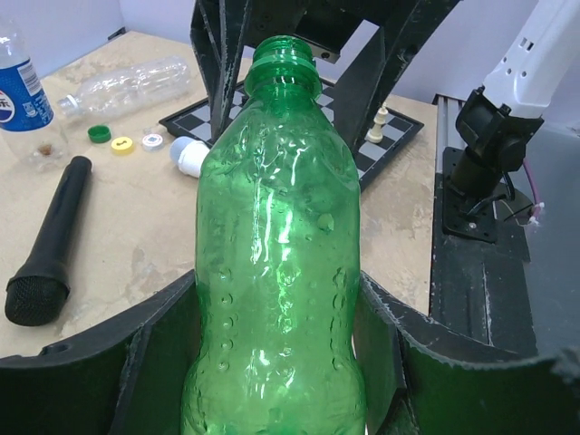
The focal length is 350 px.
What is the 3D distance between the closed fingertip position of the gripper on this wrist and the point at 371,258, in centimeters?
30.3

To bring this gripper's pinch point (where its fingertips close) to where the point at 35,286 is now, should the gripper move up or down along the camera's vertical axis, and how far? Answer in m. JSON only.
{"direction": "down", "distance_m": 0.035}

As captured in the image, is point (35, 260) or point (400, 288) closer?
point (35, 260)

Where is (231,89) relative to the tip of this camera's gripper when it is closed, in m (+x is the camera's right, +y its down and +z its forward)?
(-0.025, -0.093, 0.035)

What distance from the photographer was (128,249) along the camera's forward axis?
1.323 ft

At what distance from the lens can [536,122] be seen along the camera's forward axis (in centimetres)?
41.2

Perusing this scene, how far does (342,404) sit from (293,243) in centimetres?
4.8

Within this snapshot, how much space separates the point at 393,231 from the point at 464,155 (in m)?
0.153

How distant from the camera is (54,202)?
1.309 ft

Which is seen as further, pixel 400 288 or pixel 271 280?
pixel 400 288

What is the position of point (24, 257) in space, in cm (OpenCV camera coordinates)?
(-29.7, 4.1, 38.1)

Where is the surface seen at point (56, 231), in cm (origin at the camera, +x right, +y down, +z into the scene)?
(-25.3, 1.2, 37.0)

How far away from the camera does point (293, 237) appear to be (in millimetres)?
106

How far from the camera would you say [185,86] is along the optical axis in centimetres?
63.2

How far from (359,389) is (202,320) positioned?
0.053 meters

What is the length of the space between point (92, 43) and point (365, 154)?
2.117 ft

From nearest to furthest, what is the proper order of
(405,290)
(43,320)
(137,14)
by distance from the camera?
(43,320), (405,290), (137,14)

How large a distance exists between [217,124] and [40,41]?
0.674m

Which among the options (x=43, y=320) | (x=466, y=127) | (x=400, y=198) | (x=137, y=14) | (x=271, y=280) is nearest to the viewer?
(x=271, y=280)

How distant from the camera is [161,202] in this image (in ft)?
1.498

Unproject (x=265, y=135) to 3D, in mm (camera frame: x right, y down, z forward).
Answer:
(-10, -28, 116)

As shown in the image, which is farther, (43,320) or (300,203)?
(43,320)

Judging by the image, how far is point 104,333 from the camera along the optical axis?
3.29 inches

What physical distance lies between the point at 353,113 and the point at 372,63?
0.030 m

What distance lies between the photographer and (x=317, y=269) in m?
0.106

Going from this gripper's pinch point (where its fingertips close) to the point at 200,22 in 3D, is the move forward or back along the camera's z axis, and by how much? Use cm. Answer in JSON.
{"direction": "forward", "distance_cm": 5.9}

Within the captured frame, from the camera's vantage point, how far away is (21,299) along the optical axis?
30.8cm
